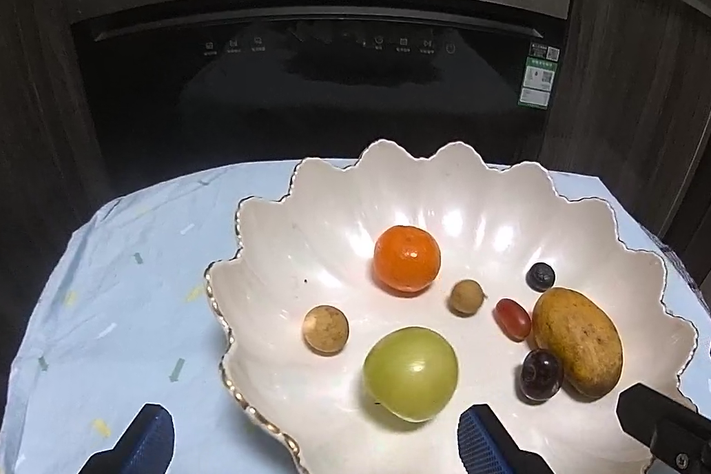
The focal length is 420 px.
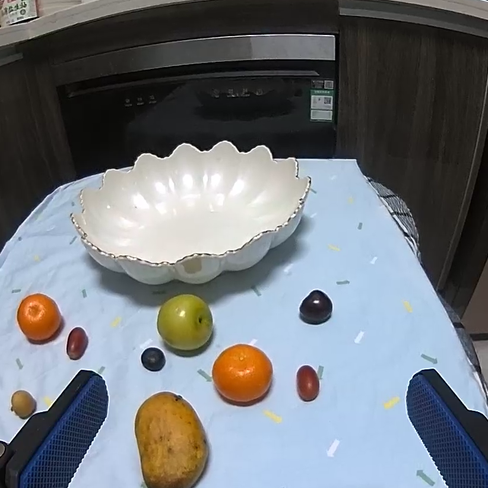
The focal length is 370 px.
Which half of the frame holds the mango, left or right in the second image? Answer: Left
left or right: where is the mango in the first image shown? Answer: Right
